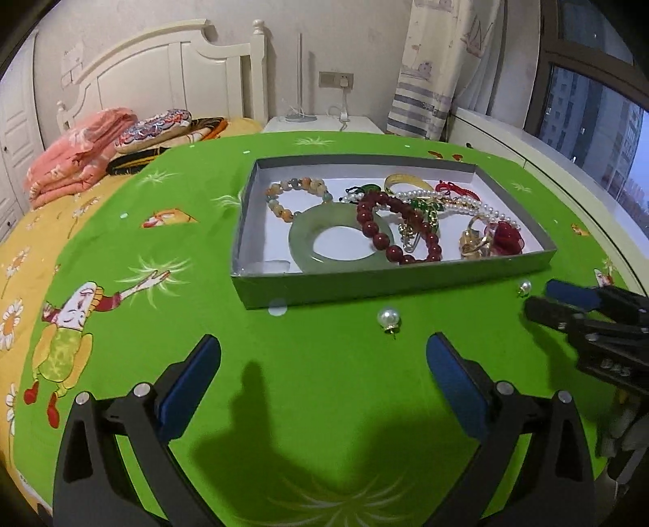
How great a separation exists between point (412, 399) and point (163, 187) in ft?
1.178

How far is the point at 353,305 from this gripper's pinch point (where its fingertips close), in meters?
0.038

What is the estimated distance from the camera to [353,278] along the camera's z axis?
0.482 feet

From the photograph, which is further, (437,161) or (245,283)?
(437,161)

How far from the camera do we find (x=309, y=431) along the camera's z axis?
0.353 ft

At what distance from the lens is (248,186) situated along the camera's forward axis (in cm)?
20.5

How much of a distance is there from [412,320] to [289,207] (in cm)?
15.0

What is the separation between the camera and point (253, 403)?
11.6 centimetres

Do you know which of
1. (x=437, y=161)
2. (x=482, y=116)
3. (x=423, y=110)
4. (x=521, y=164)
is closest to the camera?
(x=437, y=161)

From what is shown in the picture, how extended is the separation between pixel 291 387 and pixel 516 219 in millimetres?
290

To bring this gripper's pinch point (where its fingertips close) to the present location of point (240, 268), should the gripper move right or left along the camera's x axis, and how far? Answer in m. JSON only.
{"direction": "left", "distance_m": 0.052}

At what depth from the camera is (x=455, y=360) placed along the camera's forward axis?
83 mm

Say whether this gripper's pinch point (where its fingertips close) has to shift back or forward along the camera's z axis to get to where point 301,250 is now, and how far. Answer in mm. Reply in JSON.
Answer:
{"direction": "forward", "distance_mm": 46}

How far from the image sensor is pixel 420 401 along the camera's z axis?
11.7cm

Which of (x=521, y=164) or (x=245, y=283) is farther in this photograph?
(x=521, y=164)

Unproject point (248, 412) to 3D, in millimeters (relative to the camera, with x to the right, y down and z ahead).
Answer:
(-40, 77, 112)

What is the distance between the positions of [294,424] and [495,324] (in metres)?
0.152

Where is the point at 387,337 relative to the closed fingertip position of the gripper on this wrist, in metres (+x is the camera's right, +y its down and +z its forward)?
(0.039, 0.009, 0.015)

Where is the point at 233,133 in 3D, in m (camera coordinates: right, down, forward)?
(-0.398, -0.582, 0.936)

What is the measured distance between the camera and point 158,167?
330 mm

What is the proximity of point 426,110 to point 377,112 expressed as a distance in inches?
15.97

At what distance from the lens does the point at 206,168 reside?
30.9 cm

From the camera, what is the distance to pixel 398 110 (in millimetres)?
888

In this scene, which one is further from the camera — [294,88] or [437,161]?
[294,88]

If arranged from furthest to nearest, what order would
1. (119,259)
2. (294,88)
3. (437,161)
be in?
(294,88) > (437,161) > (119,259)

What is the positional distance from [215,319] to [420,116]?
1.066 metres

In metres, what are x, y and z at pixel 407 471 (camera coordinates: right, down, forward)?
(0.042, 0.104, 0.090)
